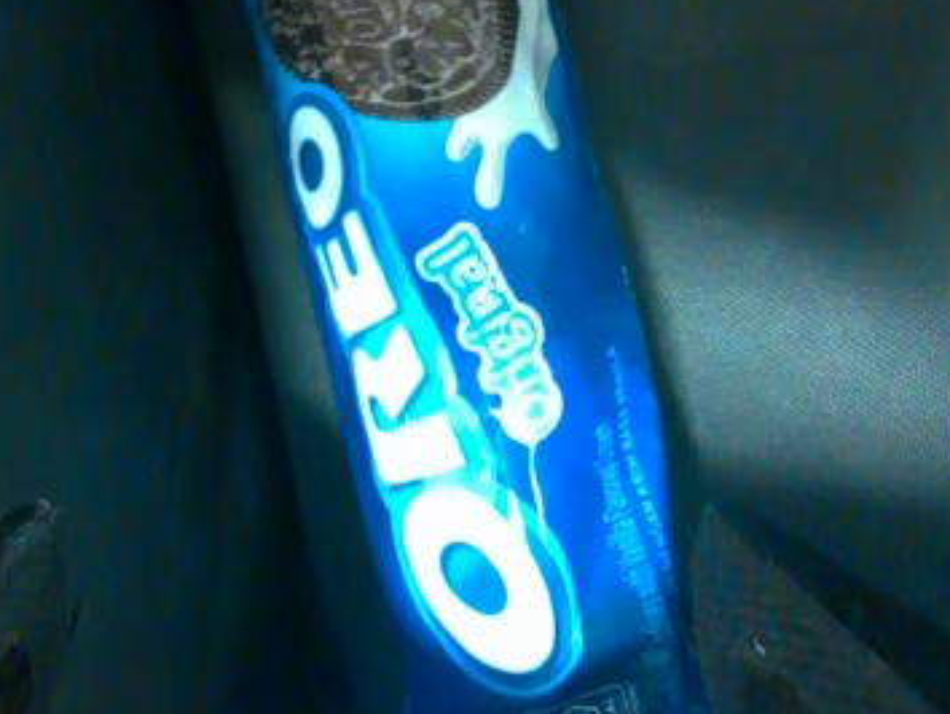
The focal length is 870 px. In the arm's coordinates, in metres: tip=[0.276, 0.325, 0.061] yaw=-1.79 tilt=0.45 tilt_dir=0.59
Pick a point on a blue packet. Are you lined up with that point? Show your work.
Blue packet: pixel (452, 213)
Going straight down, the gripper lands at: (439, 476)
Error right in the image ≈ 0.001 m
Error up in the image ≈ 0.037 m
Image right, in the arm's axes = (cos(yaw), sin(yaw)) = (cos(-1.79), sin(-1.79)) = (-0.217, -0.976)
Image up, in the arm's axes = (-sin(yaw), cos(yaw)) = (0.976, -0.217)
Move = error right * image right + error up * image up = 0.001 * (-0.217, -0.976) + 0.037 * (0.976, -0.217) = (0.036, -0.009) m
New position = tip + move = (0.276, 0.325) + (0.036, -0.009) = (0.312, 0.316) m
Distance to move = sqrt(0.036^2 + (-0.009)^2) = 0.037 m
Lined up (within 0.02 m)? 0.037 >= 0.02, so no
